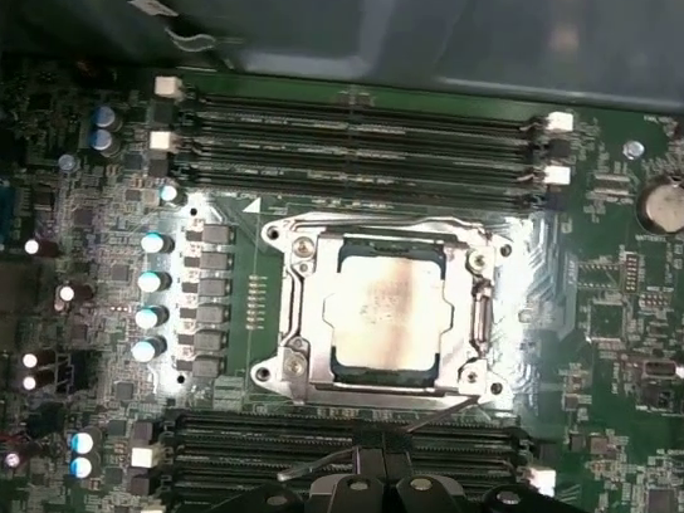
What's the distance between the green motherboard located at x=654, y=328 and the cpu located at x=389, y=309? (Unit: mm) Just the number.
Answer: 115
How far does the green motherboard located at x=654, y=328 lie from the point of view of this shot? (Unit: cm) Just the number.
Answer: 20.7
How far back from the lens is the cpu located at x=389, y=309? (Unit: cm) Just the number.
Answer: 19.5
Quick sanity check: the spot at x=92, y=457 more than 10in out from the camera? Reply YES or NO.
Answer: NO
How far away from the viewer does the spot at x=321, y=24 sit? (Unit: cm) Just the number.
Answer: 16.8
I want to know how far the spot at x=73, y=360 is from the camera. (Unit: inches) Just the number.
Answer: 7.4
